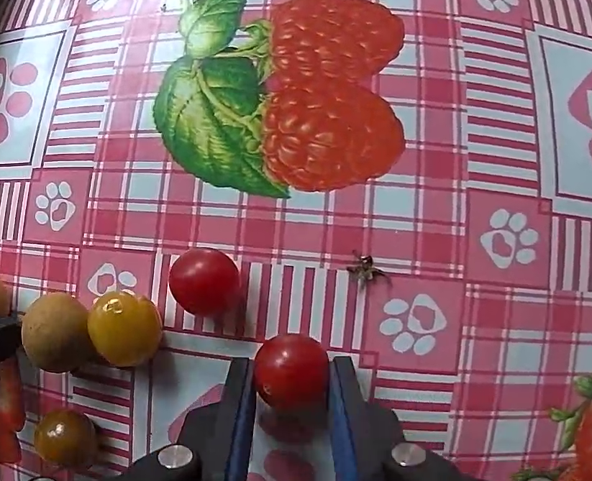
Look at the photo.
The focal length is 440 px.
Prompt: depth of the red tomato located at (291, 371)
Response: Approximately 10.8 cm

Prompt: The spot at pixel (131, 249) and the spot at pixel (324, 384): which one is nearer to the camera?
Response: The spot at pixel (324, 384)

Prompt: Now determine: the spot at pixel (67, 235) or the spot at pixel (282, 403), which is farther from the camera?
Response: The spot at pixel (67, 235)

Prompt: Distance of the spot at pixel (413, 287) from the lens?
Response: Approximately 12.8 cm

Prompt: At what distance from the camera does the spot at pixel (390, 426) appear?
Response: Approximately 8.6 cm

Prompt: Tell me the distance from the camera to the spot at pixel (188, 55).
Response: Approximately 14.6 cm

